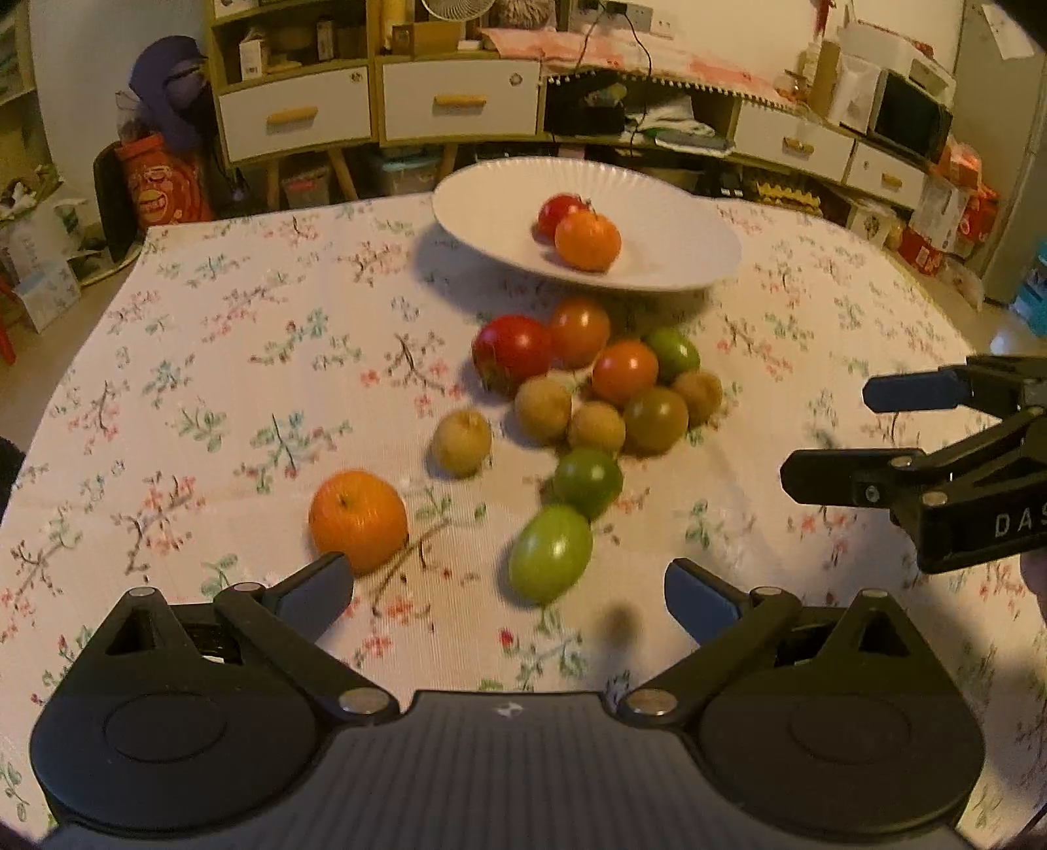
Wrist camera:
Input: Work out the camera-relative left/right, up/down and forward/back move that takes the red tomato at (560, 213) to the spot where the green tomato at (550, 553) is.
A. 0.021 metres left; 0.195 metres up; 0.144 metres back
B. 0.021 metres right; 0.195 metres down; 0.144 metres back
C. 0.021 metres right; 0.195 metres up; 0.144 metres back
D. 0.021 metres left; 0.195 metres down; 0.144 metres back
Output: D
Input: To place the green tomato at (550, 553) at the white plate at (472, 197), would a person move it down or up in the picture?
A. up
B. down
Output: A
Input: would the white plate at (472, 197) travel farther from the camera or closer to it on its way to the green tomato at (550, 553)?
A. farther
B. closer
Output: B
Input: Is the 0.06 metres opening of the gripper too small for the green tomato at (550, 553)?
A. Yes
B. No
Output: B
